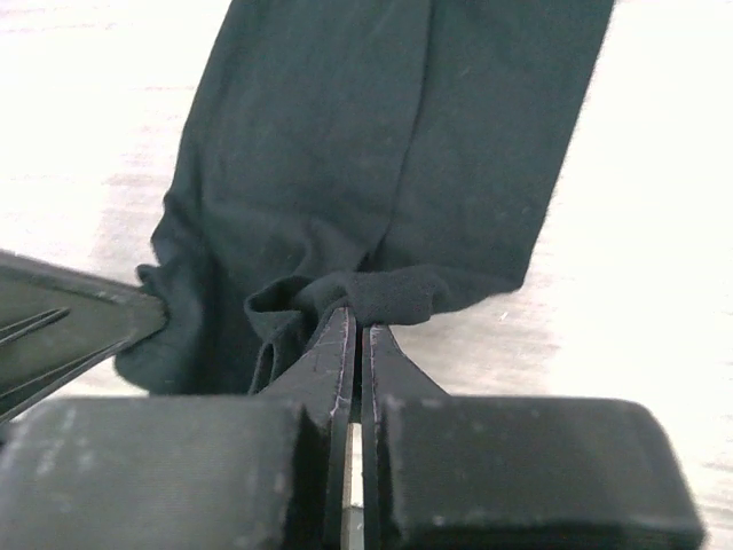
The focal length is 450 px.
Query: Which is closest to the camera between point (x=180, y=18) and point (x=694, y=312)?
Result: Point (x=694, y=312), by the look of it.
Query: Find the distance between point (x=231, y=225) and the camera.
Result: I'd say 10.1 inches.
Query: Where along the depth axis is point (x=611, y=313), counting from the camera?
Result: 8.4 inches, roughly.
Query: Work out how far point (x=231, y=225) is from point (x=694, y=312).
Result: The distance is about 9.4 inches.
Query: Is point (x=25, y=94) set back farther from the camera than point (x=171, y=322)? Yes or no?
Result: yes
